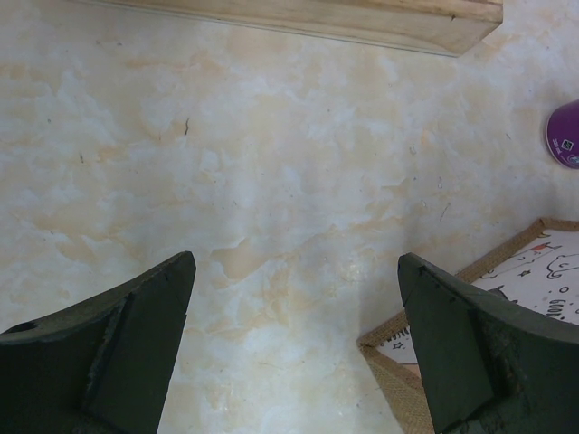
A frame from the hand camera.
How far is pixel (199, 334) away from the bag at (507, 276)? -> 25.0 cm
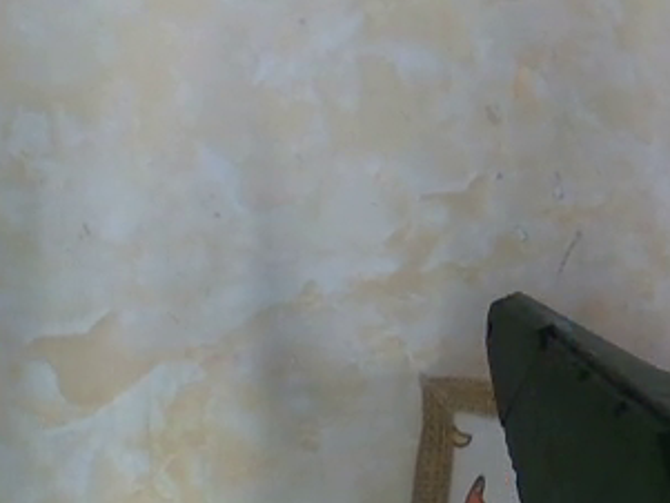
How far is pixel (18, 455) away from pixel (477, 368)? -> 16.5 cm
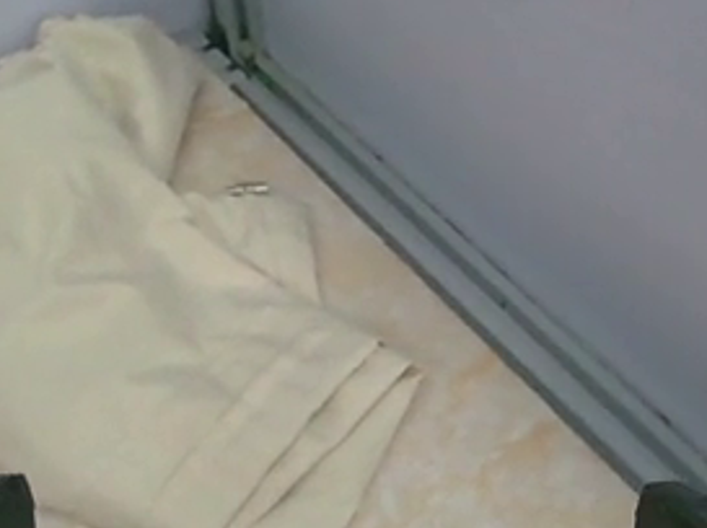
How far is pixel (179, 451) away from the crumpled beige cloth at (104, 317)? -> 8.8 cm
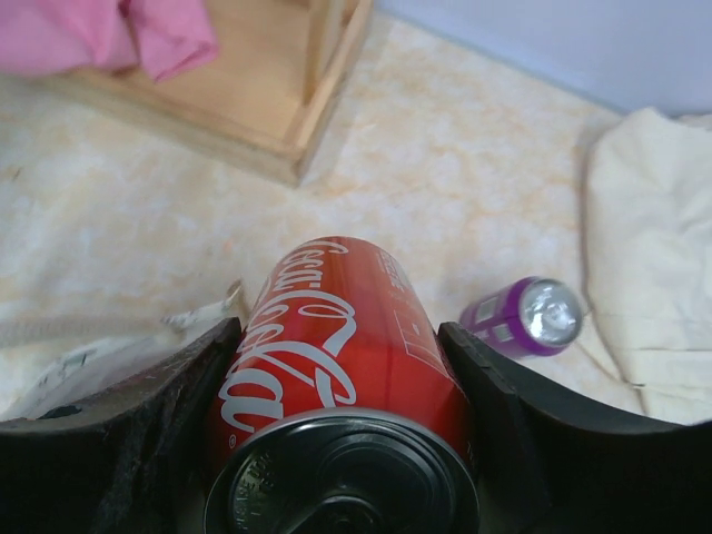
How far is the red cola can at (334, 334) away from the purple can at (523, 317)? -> 27.1 cm
